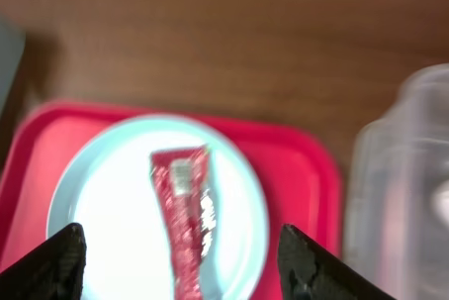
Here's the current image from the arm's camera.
**Suppose two grippers wait at opposite side edges of the image. Which one, left or right, has the shorter reach to the red tray seen at (293, 162)?**
right

**If the camera turned toward the red tray seen at (293, 162) and badly overshot, from which edge of the view would the red tray seen at (293, 162) leave, right or left?**
left

